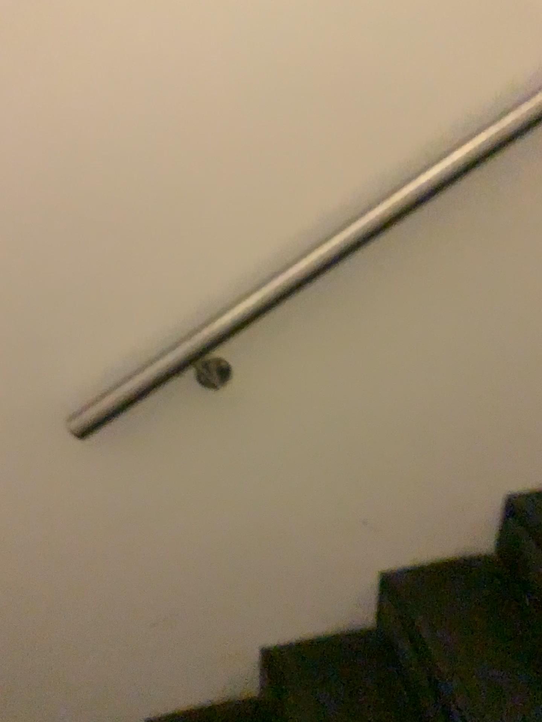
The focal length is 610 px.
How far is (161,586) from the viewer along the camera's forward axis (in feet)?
3.98

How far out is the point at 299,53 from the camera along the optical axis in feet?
2.72

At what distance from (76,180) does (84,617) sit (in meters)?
0.85

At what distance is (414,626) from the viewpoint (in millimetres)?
1207

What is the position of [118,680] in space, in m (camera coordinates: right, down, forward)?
(-0.32, 0.70, 1.31)

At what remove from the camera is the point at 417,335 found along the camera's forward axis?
1.08 m

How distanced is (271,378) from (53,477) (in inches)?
16.1

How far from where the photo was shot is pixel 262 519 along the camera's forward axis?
1.19 metres

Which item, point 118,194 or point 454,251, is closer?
point 118,194

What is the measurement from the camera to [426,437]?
1.20 m

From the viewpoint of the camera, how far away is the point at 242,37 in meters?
0.80

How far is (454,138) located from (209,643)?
1113 millimetres

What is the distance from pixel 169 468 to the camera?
3.57ft

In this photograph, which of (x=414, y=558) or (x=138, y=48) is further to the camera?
(x=414, y=558)

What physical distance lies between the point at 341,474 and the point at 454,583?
1.21ft

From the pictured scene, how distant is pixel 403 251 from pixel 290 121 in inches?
11.1

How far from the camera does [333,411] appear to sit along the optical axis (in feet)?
3.65

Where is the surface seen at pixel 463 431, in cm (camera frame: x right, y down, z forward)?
(38, 16, 122)

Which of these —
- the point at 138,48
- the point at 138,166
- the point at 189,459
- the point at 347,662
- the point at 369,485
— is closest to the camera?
the point at 138,48

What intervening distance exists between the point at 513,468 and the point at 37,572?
0.98 metres

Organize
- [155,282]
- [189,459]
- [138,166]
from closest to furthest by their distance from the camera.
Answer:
[138,166], [155,282], [189,459]

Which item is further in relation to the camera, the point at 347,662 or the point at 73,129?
the point at 347,662

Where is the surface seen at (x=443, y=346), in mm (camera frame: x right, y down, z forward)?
(312, -11, 1100)
